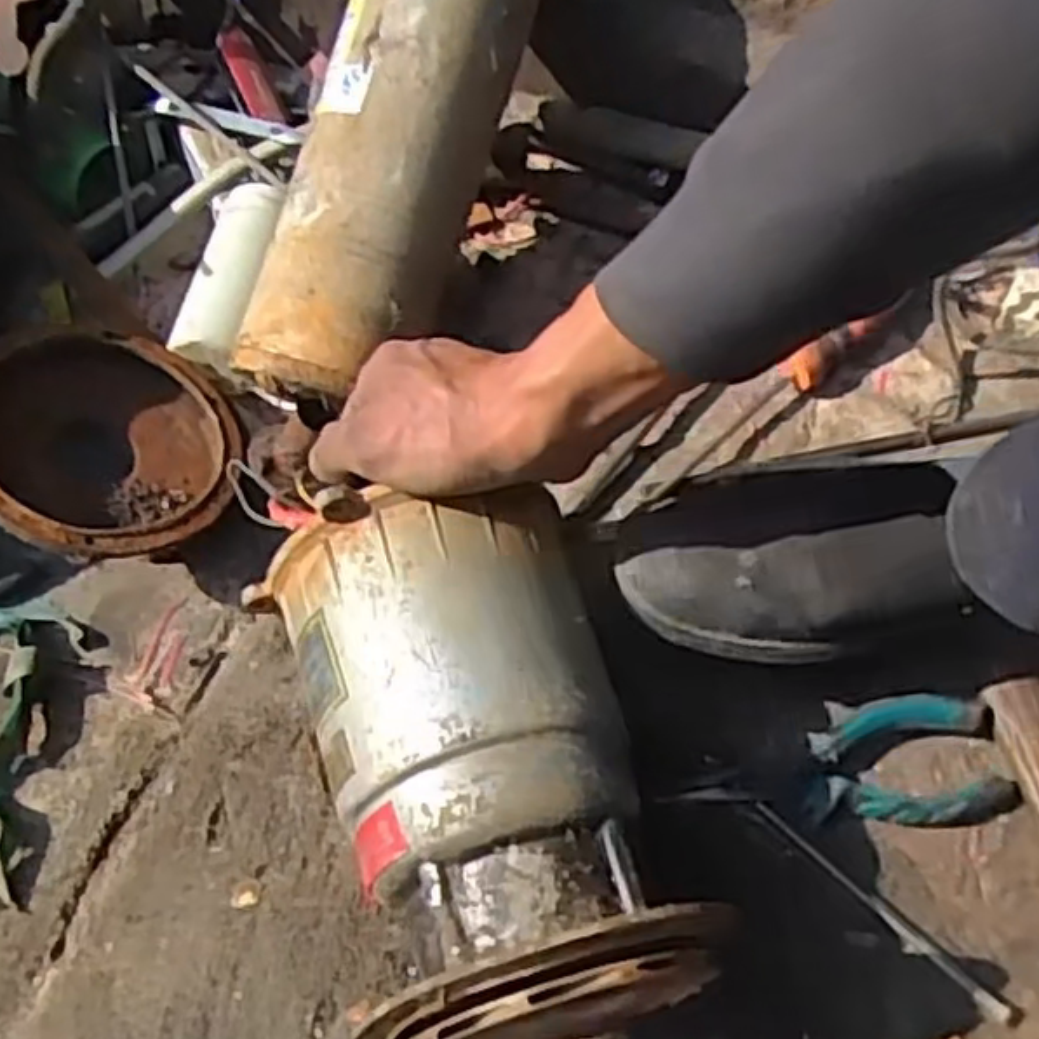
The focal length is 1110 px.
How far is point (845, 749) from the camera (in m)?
0.516
